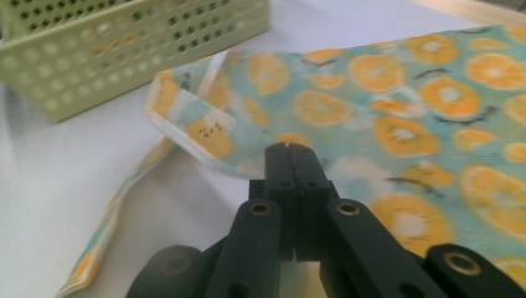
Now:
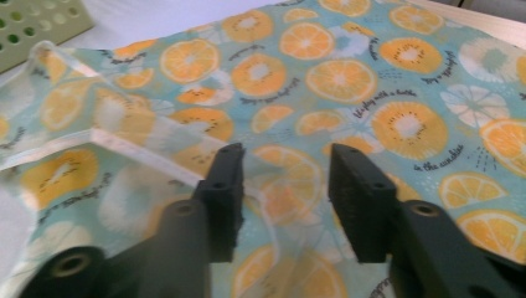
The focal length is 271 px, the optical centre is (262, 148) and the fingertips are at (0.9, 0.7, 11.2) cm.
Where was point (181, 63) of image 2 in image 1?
[367, 75]
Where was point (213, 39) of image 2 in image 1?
[397, 57]
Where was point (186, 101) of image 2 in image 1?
[380, 109]
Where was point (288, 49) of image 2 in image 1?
[477, 76]
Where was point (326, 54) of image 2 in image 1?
[521, 87]
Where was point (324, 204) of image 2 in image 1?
out of view
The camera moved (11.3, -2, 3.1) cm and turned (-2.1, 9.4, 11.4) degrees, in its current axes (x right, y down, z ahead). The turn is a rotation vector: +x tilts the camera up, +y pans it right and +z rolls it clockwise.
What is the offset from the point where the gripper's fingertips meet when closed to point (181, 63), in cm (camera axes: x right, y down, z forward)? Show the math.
Same point in image 1: (367, 75)
Lens distortion: small
Corrected for the turn = (367, 75) rotated by (2.1, -9.4, -11.4) degrees = (303, 53)
Shift in x = 303 − 181 = 122 px
Pixels from centre = 303 − 262 = 41 px
Depth = (focal length × move right − pixels from centre × move ahead) / shift = (271 × 11.3 − 41 × 3.1) / 122 = (3062.3 − 127.1) / 122 = 2935.2 / 122 = 24.1 cm
Right of the camera = (x − centre x) × depth / focal length = (181 − 262) × 24.1 / 271 = -7.2 cm
Down from the camera = (y − centre y) × depth / focal length = (63 − 148) × 24.1 / 271 = -7.6 cm
From the fingertips = (right, down, depth) − fingertips = (-7.2, -7.6, 24.1) − (0.9, 0.7, 11.2) = (-8.1, -8.3, 12.9) cm
Between the fingers? no
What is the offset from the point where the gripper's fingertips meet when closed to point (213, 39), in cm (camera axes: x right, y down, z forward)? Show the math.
Same point in image 1: (397, 57)
Lens distortion: small
Corrected for the turn = (397, 57) rotated by (2.1, -9.4, -11.4) degrees = (327, 32)
Shift in x = 327 − 213 = 114 px
Pixels from centre = 327 − 262 = 65 px
Depth = (focal length × move right − pixels from centre × move ahead) / shift = (271 × 11.3 − 65 × 3.1) / 114 = (3062.3 − 201.5) / 114 = 2860.8 / 114 = 25.1 cm
Right of the camera = (x − centre x) × depth / focal length = (213 − 262) × 25.1 / 271 = -4.5 cm
Down from the camera = (y − centre y) × depth / focal length = (39 − 148) × 25.1 / 271 = -10.1 cm
From the fingertips = (right, down, depth) − fingertips = (-4.5, -10.1, 25.1) − (0.9, 0.7, 11.2) = (-5.4, -10.8, 13.9) cm
Between the fingers? no
